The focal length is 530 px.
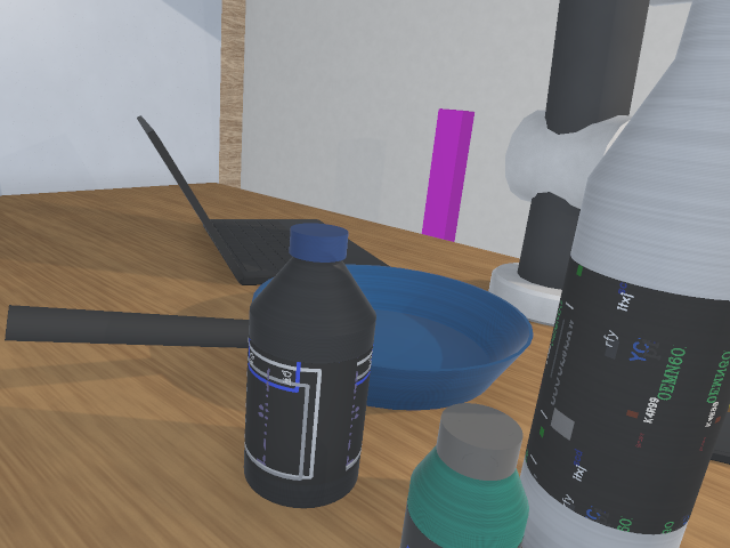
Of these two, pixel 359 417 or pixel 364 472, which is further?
pixel 364 472

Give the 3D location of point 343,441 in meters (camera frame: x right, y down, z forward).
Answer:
(-0.011, 0.089, 0.280)

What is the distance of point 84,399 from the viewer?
0.356m

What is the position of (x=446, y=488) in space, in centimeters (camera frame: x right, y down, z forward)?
(2.9, 7.8, 19.4)

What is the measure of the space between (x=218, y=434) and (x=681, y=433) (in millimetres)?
253

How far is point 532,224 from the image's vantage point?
0.607 metres

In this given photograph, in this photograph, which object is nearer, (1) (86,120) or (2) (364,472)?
(2) (364,472)

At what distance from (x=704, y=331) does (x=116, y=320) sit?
0.319m

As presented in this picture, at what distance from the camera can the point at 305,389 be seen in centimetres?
26.1

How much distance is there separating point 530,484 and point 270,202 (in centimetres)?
92.5

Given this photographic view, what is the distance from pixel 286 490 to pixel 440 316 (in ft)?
0.997

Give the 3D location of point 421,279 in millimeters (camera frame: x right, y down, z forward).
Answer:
(60, 6, 570)

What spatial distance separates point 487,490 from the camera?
19.1 centimetres

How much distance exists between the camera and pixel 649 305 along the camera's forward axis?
21.3 cm

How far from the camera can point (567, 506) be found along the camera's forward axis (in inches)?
9.83

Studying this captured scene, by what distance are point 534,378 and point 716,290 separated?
0.269 m

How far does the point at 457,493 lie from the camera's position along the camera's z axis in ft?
0.629

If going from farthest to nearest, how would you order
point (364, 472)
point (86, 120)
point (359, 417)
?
point (86, 120) > point (364, 472) > point (359, 417)

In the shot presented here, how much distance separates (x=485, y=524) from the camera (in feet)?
0.619

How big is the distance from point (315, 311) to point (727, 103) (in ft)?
0.605

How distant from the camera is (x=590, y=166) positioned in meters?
0.528

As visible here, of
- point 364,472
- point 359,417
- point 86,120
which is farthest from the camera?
point 86,120
